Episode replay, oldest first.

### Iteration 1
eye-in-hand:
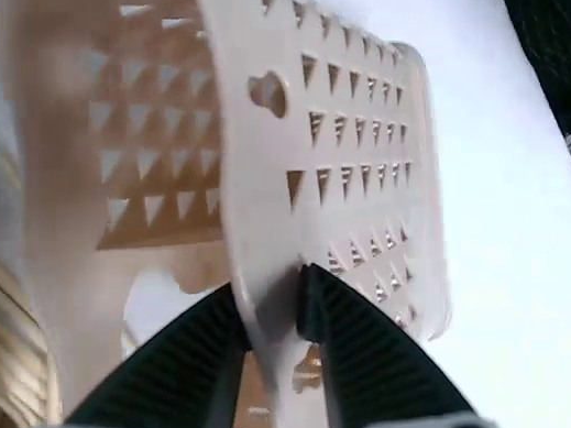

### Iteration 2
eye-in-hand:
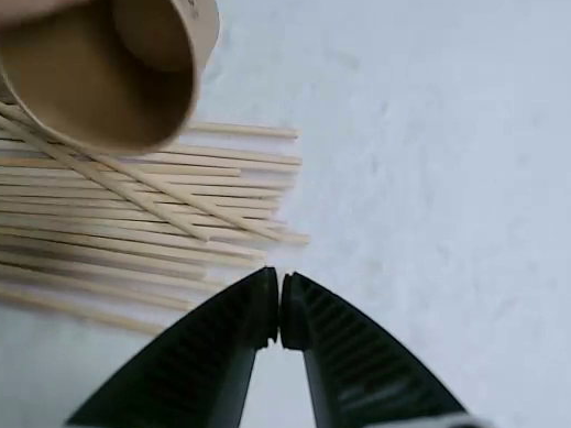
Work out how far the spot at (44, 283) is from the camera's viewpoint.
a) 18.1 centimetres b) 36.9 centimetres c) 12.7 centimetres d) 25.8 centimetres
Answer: d) 25.8 centimetres
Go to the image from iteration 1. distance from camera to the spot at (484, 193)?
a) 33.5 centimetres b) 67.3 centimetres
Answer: a) 33.5 centimetres
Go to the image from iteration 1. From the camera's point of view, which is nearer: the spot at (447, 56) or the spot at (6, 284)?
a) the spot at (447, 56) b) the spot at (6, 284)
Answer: b) the spot at (6, 284)
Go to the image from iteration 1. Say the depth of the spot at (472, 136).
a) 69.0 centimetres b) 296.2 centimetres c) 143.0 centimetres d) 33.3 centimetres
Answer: d) 33.3 centimetres
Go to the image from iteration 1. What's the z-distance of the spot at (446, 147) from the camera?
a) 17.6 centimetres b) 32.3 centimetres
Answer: b) 32.3 centimetres
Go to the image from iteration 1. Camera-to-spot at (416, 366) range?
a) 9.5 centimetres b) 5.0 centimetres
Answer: a) 9.5 centimetres
